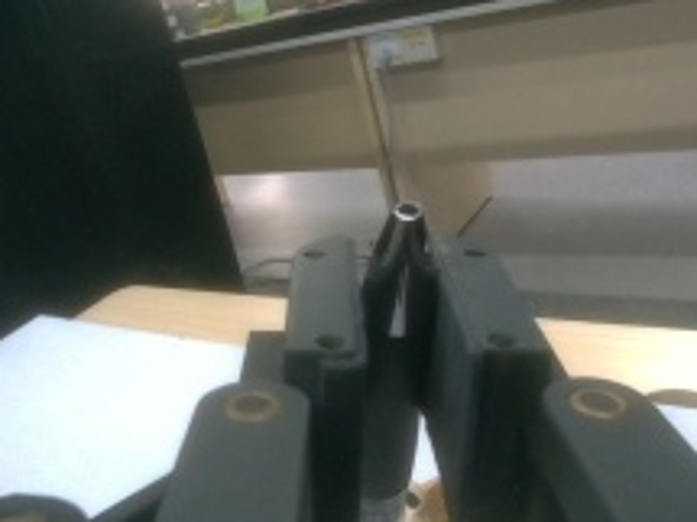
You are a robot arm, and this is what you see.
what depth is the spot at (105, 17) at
About 136.2 cm.
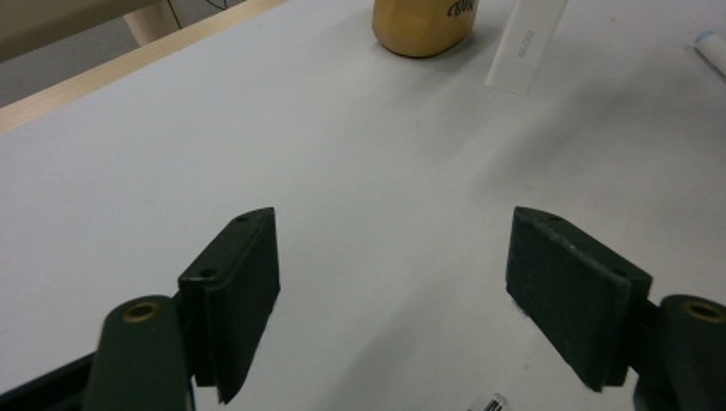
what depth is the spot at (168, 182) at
About 22.1 cm.
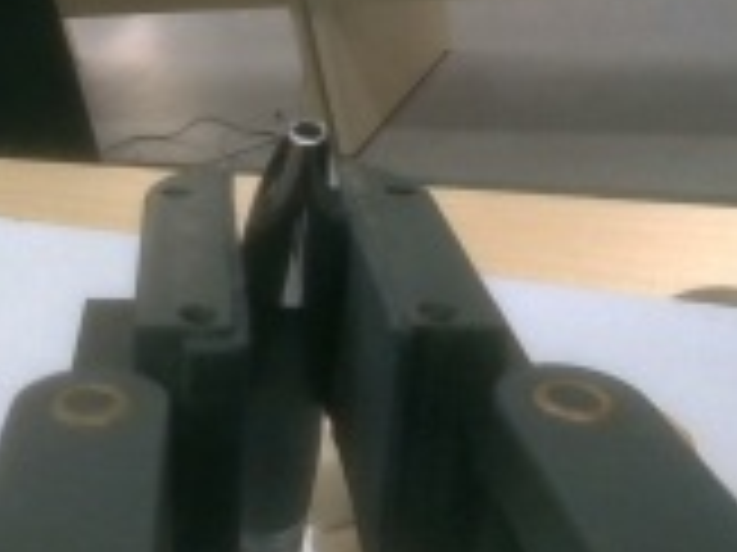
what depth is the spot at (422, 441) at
About 8.0 cm.
